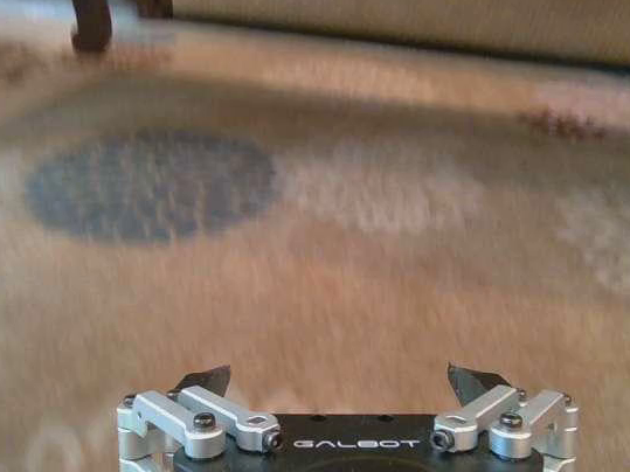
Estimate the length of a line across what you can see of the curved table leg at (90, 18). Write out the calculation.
Actual span ≈ 7.9 cm
Opposite edges: (78, 19), (110, 17)
Apparent span = √((110 − 78)² + (19 − 17)²) = 32 px
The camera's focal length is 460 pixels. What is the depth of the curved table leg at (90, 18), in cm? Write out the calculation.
Depth = focal length × actual span / apparent span = 460 × 7.9 / 32 = 113.6 cm
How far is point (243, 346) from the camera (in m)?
0.43
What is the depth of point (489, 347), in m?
0.45
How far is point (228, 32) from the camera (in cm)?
155.6
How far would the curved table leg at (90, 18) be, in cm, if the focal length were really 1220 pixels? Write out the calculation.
Depth = focal length × actual span / apparent span = 1220 × 7.9 / 32 = 301.2 cm
